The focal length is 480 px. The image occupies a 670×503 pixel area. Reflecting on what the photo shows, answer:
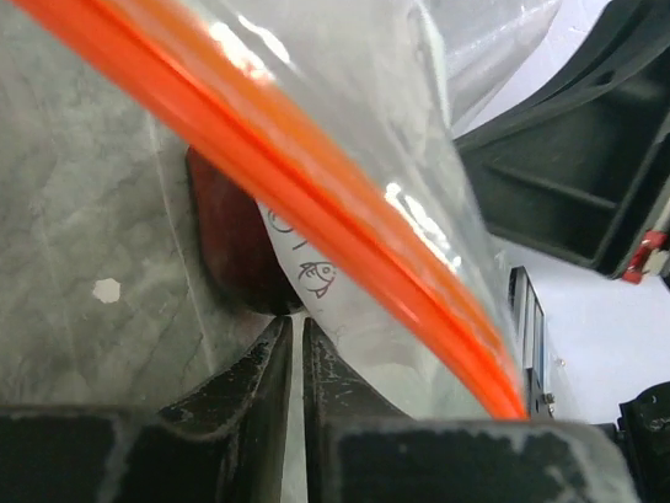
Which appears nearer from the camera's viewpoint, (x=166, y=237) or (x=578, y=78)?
(x=166, y=237)

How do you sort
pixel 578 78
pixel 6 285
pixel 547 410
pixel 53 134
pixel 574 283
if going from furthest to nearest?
pixel 574 283 → pixel 547 410 → pixel 578 78 → pixel 53 134 → pixel 6 285

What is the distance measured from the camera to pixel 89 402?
0.105 meters

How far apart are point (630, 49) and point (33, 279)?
19.3 centimetres

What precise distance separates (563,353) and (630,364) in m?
0.079

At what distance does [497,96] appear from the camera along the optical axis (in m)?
0.558

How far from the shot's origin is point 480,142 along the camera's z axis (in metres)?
0.176

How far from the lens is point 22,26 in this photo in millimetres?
119

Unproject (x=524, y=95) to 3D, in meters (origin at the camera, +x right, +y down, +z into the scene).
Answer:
(0.210, -0.173, 0.548)

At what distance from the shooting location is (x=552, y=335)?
2.169 ft

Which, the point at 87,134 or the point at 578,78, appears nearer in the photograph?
the point at 87,134

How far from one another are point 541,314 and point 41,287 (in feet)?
2.108

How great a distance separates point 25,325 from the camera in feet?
0.322

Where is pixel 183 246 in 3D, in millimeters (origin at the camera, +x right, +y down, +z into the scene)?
(-46, -1, 143)

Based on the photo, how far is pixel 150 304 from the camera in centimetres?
12.7

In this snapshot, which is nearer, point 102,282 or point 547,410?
point 102,282

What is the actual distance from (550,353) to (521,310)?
0.103 meters

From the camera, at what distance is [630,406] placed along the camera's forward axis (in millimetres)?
355

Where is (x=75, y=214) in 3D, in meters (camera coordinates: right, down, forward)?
(-0.064, -0.009, 0.116)

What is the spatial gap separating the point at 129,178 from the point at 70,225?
0.99 inches

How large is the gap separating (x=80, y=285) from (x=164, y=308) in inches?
0.96

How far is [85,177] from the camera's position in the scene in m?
0.122

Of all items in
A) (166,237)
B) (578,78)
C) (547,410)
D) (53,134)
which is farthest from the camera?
(547,410)
